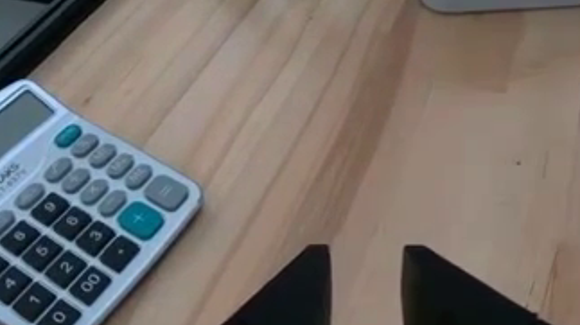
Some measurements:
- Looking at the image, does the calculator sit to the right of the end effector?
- No
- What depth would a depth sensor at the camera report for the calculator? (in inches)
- 12.6 inches
